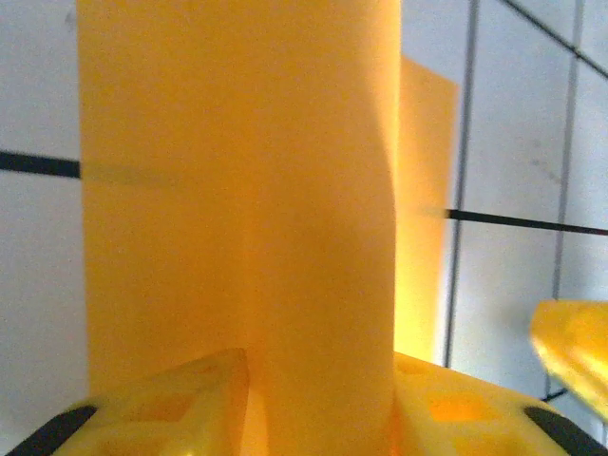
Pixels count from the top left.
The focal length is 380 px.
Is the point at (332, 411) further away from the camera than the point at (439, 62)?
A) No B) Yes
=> A)
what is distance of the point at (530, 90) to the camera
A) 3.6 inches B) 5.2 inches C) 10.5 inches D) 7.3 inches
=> D)
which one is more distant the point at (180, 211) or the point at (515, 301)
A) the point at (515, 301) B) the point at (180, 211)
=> A)
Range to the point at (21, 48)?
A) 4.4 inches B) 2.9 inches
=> B)
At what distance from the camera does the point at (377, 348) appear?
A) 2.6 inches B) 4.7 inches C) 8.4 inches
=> A)
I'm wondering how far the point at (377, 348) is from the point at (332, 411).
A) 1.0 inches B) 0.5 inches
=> B)
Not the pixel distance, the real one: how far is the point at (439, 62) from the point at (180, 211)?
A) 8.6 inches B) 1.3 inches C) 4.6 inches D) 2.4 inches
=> C)
